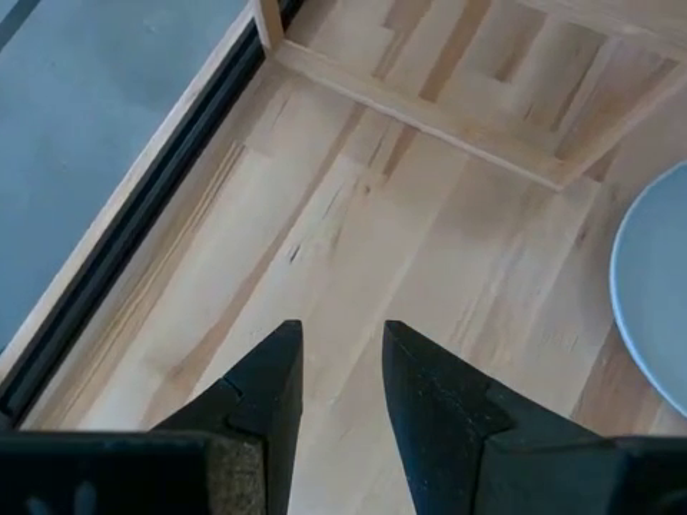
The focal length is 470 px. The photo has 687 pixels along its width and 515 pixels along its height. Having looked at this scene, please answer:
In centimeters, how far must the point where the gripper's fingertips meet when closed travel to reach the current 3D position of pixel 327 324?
21.8

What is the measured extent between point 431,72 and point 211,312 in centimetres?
25.5

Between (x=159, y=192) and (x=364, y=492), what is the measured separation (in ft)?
0.84

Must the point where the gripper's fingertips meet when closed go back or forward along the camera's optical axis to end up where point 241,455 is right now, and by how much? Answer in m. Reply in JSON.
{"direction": "back", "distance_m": 0.067}

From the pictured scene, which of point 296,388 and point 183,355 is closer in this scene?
point 296,388

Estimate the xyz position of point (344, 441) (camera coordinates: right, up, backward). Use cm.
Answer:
(0.0, -12.2, -30.5)

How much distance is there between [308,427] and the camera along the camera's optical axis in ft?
1.01

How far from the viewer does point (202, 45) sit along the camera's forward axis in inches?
54.61

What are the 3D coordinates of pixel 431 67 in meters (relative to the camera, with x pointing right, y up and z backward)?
(0.069, 0.151, -0.377)

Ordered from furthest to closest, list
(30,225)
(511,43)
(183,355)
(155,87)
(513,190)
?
(155,87), (30,225), (511,43), (513,190), (183,355)

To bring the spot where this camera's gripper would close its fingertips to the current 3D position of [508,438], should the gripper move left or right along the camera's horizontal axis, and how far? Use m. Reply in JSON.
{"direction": "right", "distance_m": 0.019}

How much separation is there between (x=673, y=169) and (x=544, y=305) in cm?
12.1

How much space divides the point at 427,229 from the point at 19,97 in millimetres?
1556

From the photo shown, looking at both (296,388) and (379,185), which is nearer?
(296,388)

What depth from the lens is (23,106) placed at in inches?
53.28

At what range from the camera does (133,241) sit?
33.9 cm

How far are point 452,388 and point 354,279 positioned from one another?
0.26 m

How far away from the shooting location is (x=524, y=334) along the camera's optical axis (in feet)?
1.05

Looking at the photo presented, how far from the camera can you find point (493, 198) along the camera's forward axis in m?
0.35

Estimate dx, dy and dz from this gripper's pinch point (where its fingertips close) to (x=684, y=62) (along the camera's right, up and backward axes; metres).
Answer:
(0.145, 0.104, -0.100)

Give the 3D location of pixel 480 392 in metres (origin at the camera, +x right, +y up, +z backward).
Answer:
(0.021, -0.021, -0.072)

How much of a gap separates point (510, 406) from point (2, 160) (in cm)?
165.3

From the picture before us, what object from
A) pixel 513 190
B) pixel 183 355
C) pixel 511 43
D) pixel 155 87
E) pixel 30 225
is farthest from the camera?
pixel 155 87

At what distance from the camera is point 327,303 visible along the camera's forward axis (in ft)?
1.08

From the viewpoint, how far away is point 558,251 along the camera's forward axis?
0.34 meters

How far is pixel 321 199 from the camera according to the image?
350 mm

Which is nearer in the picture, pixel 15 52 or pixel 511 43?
pixel 511 43
